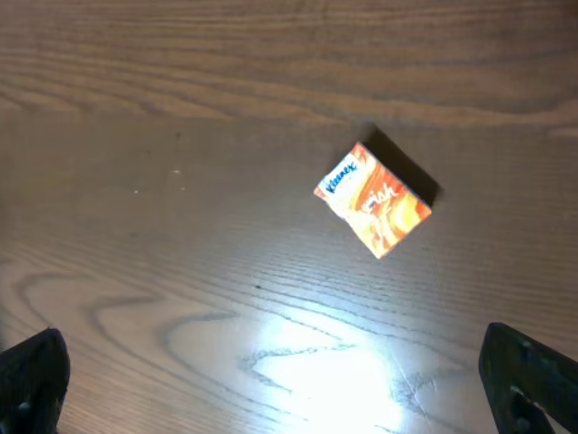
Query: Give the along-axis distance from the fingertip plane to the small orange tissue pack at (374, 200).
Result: It's 0.199 meters.
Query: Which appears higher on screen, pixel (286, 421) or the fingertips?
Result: The fingertips are higher in the picture.
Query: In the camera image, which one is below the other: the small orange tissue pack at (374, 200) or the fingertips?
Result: The fingertips appear below the small orange tissue pack at (374, 200) in the camera image.
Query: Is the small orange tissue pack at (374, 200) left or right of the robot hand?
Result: It's right for the small orange tissue pack at (374, 200).
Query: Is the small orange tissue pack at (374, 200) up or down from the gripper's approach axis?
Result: To aim directly at the small orange tissue pack at (374, 200), the end effector must shift, in its own frame, down.
